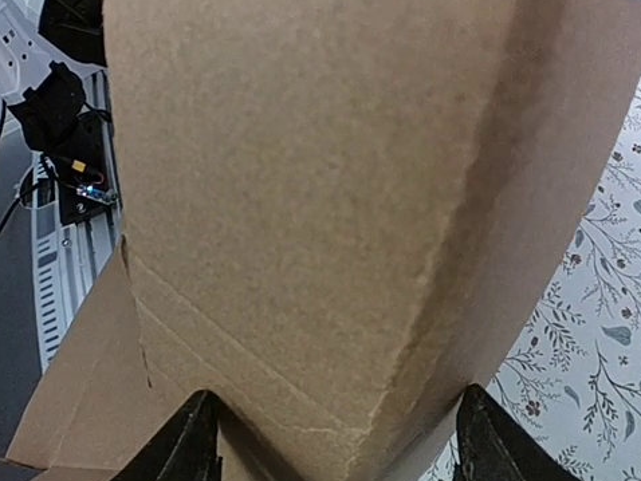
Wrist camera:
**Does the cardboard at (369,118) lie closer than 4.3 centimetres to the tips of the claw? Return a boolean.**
False

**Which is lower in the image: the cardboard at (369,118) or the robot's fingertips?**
The robot's fingertips

